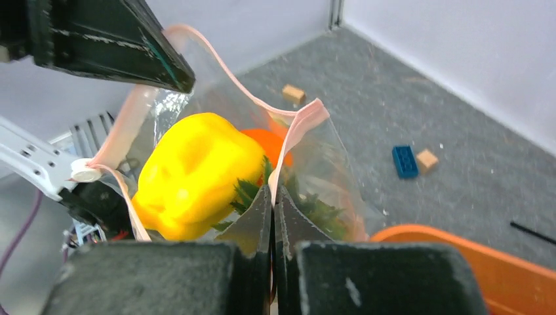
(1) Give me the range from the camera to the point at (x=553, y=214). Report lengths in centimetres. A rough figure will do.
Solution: 48 cm.
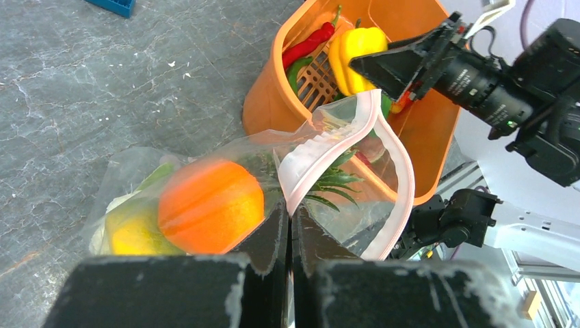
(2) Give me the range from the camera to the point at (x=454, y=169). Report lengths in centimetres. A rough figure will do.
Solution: 70 cm.
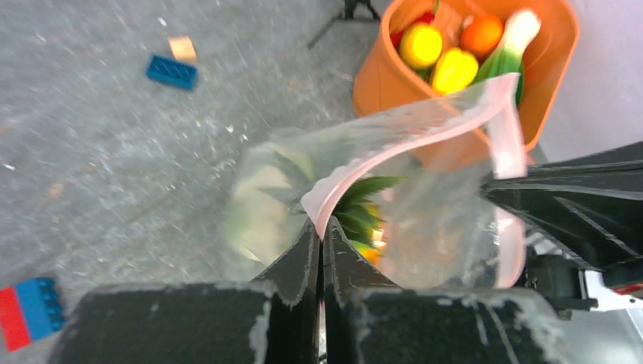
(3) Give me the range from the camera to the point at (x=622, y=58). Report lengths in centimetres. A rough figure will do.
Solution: 56 cm.
